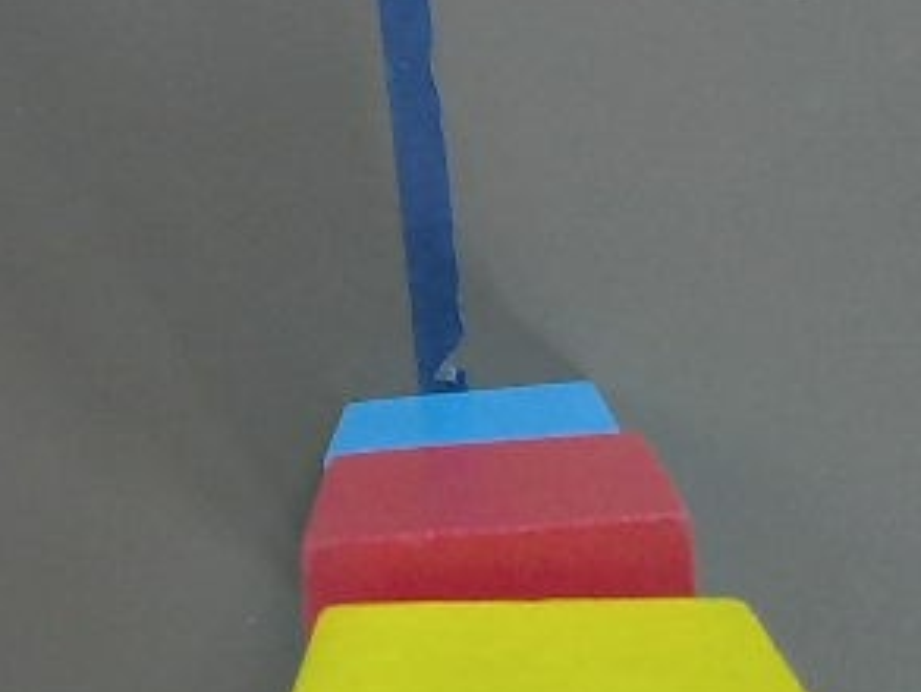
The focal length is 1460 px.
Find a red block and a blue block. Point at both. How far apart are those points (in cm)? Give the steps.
Red block: pixel (579, 517), depth: about 19.1 cm
Blue block: pixel (545, 410), depth: about 25.6 cm
Gap across the image: about 0.3 cm
Depth gap = 25.6 - 19.1 = 6.5 cm
Total distance = sqrt(gap across the image^2 + depth gap^2) = sqrt(0.3^2 + 6.5^2) = 6.5 cm
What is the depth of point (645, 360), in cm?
28.1
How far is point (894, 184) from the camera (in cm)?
28.0
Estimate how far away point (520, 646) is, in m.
0.156
